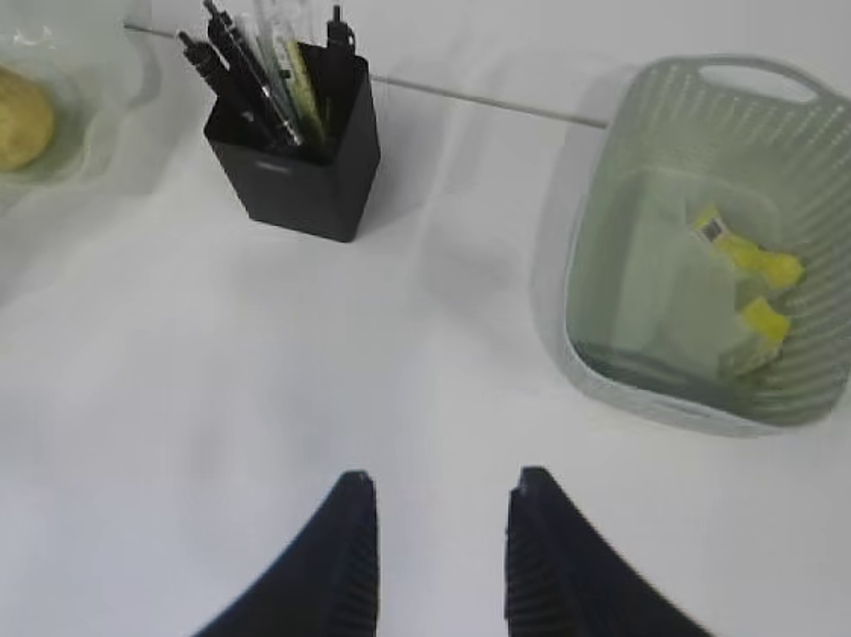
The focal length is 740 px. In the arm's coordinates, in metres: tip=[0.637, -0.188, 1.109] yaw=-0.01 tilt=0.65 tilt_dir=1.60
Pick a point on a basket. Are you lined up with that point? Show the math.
Basket: pixel (792, 166)
Where the gripper would land, going straight down: (445, 497)
Gap right in the image: about 0.222 m
Gap up in the image: about 0.204 m
Image right, in the arm's axes = (cos(yaw), sin(yaw)) = (cos(-0.01), sin(-0.01)) = (1.000, -0.010)
Image up, in the arm's axes = (-sin(yaw), cos(yaw)) = (0.010, 1.000)
Move = gap right * image right + gap up * image up = 0.222 * (1.000, -0.010) + 0.204 * (0.010, 1.000) = (0.224, 0.202) m
Goal = tip + move = (0.637, -0.188) + (0.224, 0.202) = (0.861, 0.014) m
Distance to move = sqrt(0.224^2 + 0.202^2) = 0.302 m
Lined up (within 0.02 m)? 0.302 >= 0.02, so no
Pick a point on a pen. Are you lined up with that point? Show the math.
Pen: pixel (197, 52)
Where the gripper would land, going straight down: (445, 497)
Gap right in the image: about -0.127 m
Gap up in the image: about 0.230 m
Image right, in the arm's axes = (cos(yaw), sin(yaw)) = (cos(-0.01), sin(-0.01)) = (1.000, -0.010)
Image up, in the arm's axes = (-sin(yaw), cos(yaw)) = (0.010, 1.000)
Move = gap right * image right + gap up * image up = -0.127 * (1.000, -0.010) + 0.230 * (0.010, 1.000) = (-0.125, 0.231) m
Goal = tip + move = (0.637, -0.188) + (-0.125, 0.231) = (0.512, 0.043) m
Distance to move = sqrt((-0.125)^2 + 0.231^2) = 0.263 m
Lined up (within 0.02 m)? 0.263 >= 0.02, so no
